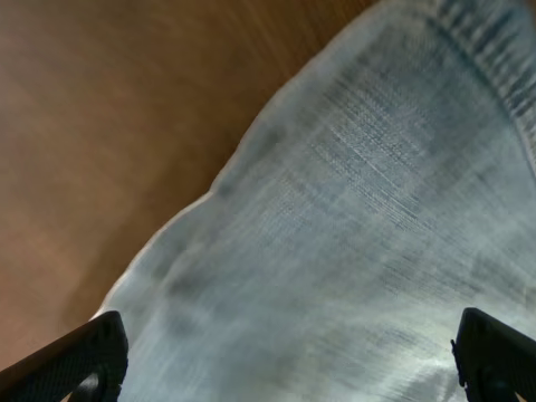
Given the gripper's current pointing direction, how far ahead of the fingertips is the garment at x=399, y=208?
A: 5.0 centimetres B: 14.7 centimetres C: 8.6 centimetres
C
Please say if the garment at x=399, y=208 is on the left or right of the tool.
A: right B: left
A
